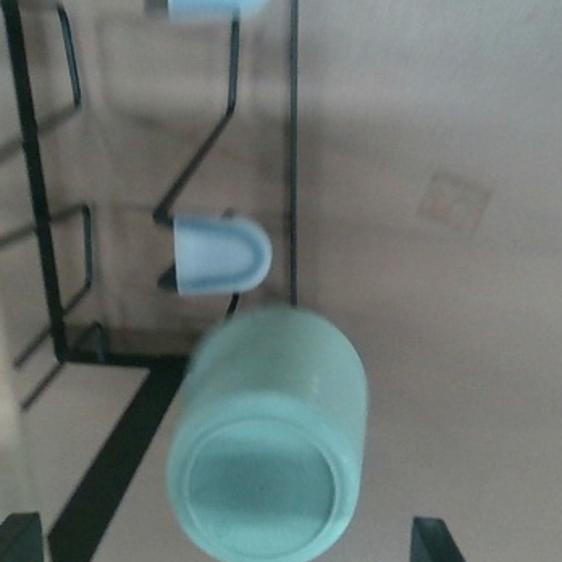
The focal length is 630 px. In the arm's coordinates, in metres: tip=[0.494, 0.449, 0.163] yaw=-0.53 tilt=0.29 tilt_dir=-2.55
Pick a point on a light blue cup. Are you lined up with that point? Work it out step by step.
Light blue cup: pixel (268, 435)
Spot straight below the gripper: (248, 474)
Offset right in the image: about 0.007 m
Offset up in the image: about 0.013 m
Image right, in the arm's axes = (cos(yaw), sin(yaw)) = (cos(-0.53), sin(-0.53)) = (0.863, -0.506)
Image up, in the arm's axes = (-sin(yaw), cos(yaw)) = (0.506, 0.863)
Move = offset right * image right + offset up * image up = 0.007 * (0.863, -0.506) + 0.013 * (0.506, 0.863) = (0.013, 0.008) m
Target = tip + move = (0.494, 0.449) + (0.013, 0.008) = (0.507, 0.457) m
Length of the move = sqrt(0.013^2 + 0.008^2) = 0.015 m
Lined up (within 0.02 m)? 0.015 < 0.02, so yes
